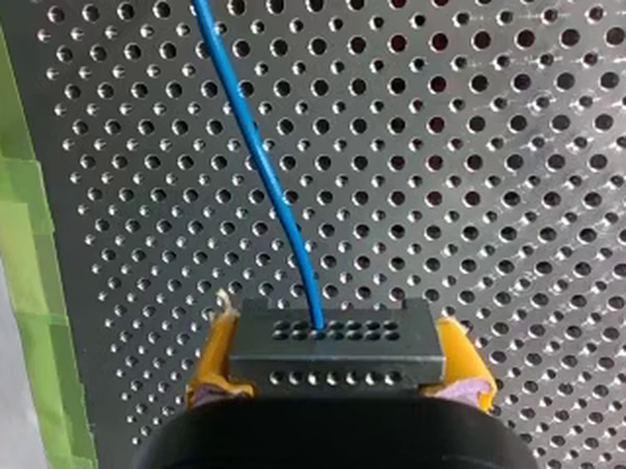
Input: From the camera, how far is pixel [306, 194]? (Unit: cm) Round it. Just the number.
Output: 33
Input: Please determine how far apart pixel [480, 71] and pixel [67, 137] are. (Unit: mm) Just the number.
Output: 233
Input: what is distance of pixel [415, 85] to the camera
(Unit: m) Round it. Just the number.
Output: 0.30
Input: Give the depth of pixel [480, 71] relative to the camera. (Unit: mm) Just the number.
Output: 291
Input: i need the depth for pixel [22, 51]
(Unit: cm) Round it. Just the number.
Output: 33
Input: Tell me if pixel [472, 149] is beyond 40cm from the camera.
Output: no
